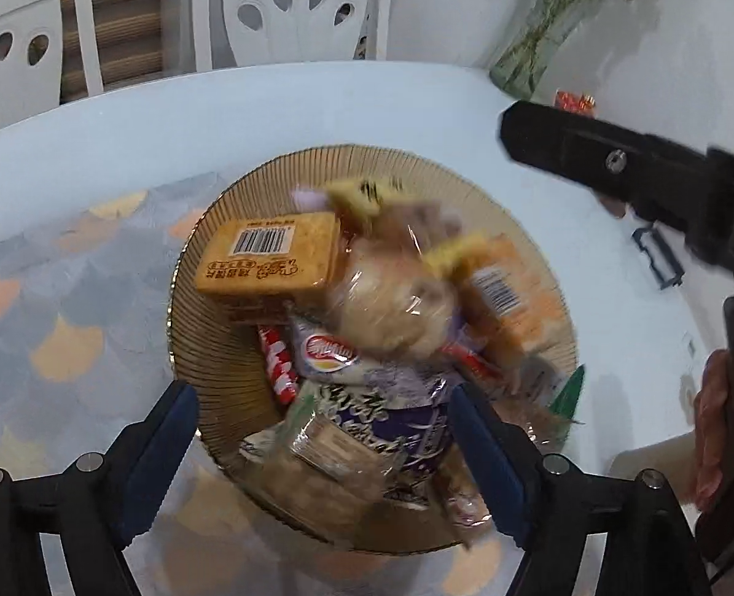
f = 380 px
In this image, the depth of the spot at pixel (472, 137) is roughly 469 millimeters.
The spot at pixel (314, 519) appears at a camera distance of 139 millimeters.
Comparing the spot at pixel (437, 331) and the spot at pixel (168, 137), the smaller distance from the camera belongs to the spot at pixel (437, 331).
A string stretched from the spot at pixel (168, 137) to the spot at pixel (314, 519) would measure 356 millimeters.
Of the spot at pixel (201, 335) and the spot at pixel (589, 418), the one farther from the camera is the spot at pixel (589, 418).
